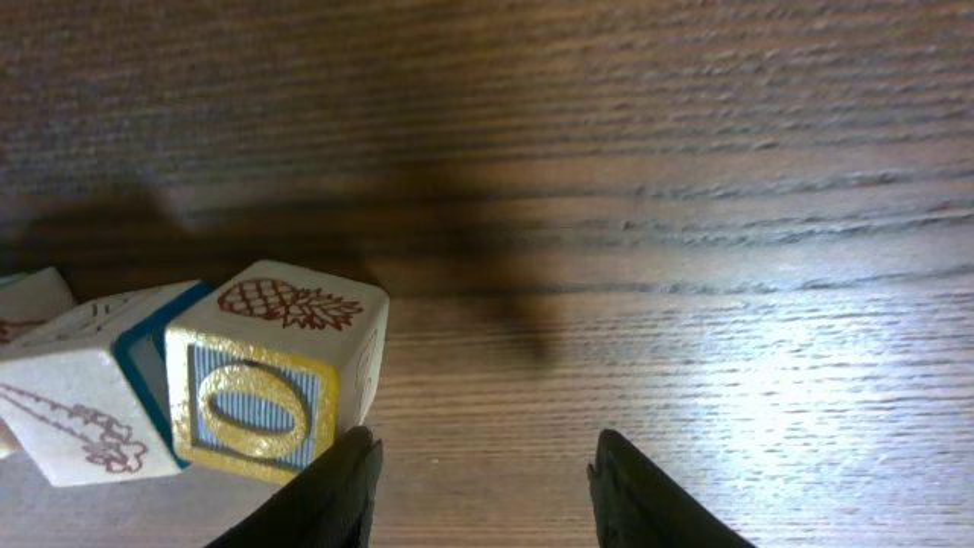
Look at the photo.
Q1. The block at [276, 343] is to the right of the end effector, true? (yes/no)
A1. no

